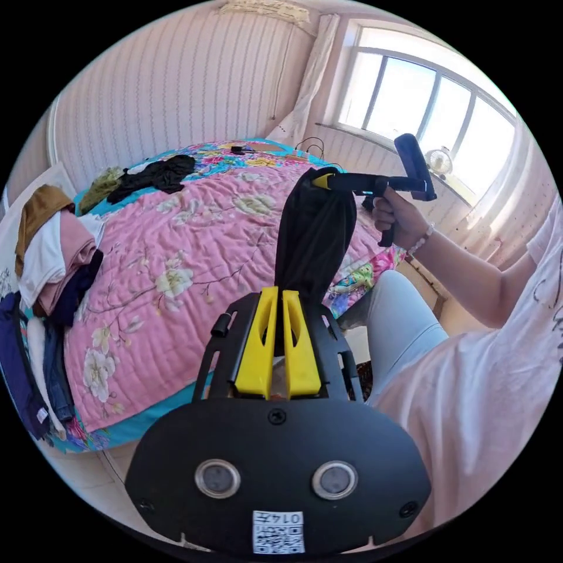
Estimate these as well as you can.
Between the spot at (170,284) and the spot at (170,350), which is nearer the lens?
=> the spot at (170,350)
How far away does the spot at (379,164) sit from the point where this was shot? (Unit: metres)
=> roughly 1.203 m
Which one is less deep in the scene, the spot at (201,318) or the spot at (413,357)?
=> the spot at (413,357)
If you measured straight from the spot at (170,350) to the spot at (379,164) with a ruler, what would you get? (Unit: metres)
=> roughly 2.020 m
So how far away from us is the spot at (193,214) in this picture? (Unit: metres)
=> roughly 0.505 m
Tell me the distance from the viewpoint to the spot at (229,242). (Unit: metres)
=> roughly 0.447 m
How far apart, point to point, are the spot at (413,357) and the spot at (170,284)? (Unit: metres)
=> roughly 0.533 m
